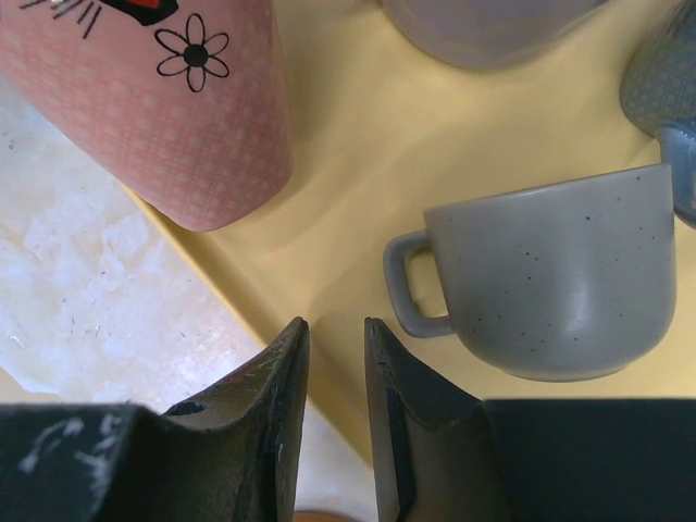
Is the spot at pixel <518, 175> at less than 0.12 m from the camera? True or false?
False.
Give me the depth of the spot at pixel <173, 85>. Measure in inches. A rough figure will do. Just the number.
3
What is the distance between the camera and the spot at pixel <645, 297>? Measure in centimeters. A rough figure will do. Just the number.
10
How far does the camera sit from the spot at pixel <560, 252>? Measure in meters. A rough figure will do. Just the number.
0.10
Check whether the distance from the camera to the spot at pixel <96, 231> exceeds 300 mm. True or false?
False.
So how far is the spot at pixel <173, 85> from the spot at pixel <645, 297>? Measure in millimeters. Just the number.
117
